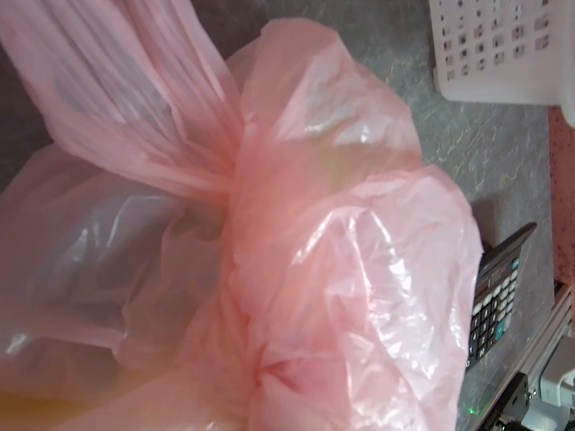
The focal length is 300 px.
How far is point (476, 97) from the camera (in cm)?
24.6
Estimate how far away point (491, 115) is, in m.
0.337
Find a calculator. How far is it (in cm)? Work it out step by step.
Pixel: (499, 264)
Endpoints: (478, 360), (510, 236)
Size in the image = √((510 - 478)² + (360 - 236)²) = 128 px
Physical size ≈ 14.0 cm
Depth = focal length × physical size / size in the image = 300 × 14.0 / 128 = 32.8 cm
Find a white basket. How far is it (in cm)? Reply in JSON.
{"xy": [564, 44], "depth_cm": 17.2}
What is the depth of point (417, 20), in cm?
25.2
